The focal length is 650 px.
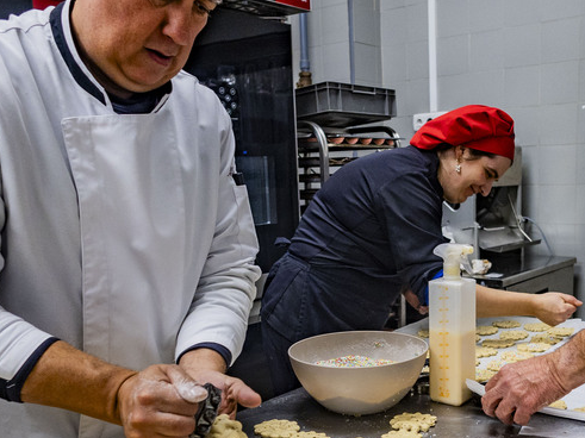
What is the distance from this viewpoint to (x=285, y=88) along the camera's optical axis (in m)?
3.43

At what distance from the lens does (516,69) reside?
4.36 metres

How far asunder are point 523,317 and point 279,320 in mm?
953

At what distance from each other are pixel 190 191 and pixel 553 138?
11.1 ft

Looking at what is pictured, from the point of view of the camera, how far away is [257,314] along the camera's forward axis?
3297 millimetres

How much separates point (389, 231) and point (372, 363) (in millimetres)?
795

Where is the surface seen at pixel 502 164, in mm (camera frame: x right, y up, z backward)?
(753, 189, -2255)

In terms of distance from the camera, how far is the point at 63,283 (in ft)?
4.41

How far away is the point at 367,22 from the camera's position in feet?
16.5

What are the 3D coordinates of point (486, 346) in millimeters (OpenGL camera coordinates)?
(615, -405, -1944)

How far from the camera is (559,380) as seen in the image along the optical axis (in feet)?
3.96

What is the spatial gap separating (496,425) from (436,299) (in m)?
0.31

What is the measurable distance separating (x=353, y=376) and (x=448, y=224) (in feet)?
10.3

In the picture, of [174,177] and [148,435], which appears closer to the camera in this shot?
[148,435]

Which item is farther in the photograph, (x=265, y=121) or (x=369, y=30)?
(x=369, y=30)

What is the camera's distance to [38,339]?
3.65 feet

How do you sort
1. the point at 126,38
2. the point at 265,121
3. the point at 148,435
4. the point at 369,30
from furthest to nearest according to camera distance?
1. the point at 369,30
2. the point at 265,121
3. the point at 126,38
4. the point at 148,435

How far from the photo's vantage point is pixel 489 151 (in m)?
2.22

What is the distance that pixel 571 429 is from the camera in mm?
1294

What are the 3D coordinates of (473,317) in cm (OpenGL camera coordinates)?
(43, -23, -146)

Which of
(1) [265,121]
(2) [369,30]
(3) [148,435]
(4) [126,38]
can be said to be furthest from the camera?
(2) [369,30]

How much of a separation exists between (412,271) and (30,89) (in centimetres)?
125

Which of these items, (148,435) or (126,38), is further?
(126,38)
